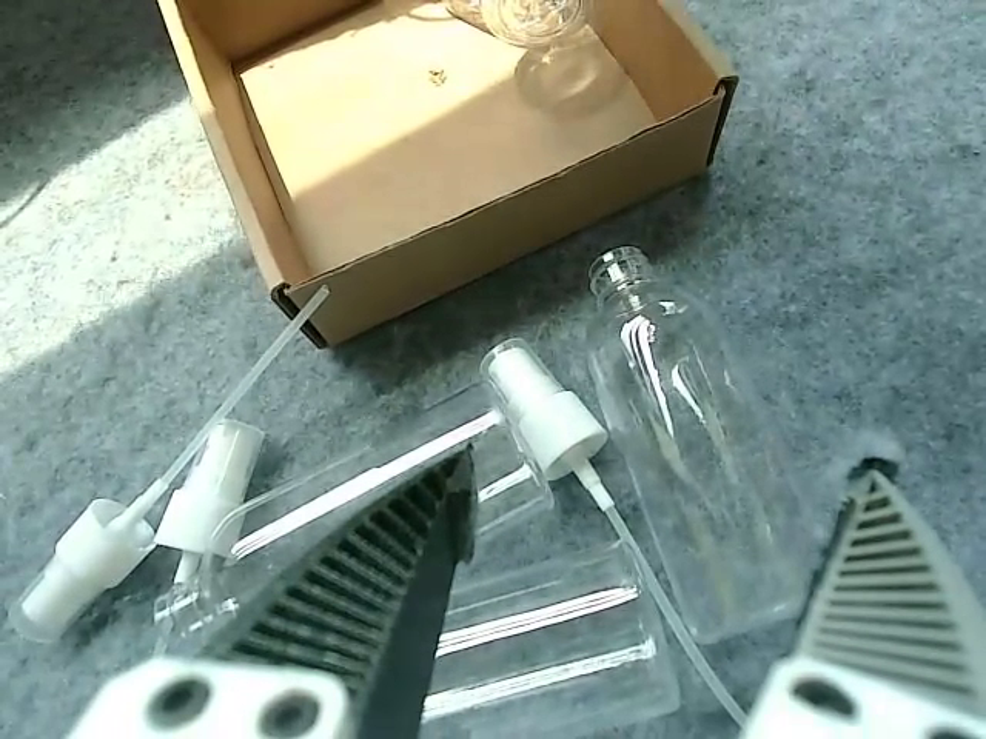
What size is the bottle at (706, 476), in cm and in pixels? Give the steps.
Actual span ≈ 12.3 cm
Endpoints: (617, 250), (764, 623)
Apparent span = √((764 - 617)² + (623 - 250)²) = 401 px
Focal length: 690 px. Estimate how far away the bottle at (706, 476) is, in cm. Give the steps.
Depth = focal length × actual span / apparent span = 690 × 12.3 / 401 = 21.2 cm
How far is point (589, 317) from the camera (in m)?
0.230
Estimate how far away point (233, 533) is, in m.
0.212
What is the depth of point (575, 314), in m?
0.231
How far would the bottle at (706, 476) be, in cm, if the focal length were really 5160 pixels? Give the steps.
Depth = focal length × actual span / apparent span = 5160 × 12.3 / 401 = 158.3 cm
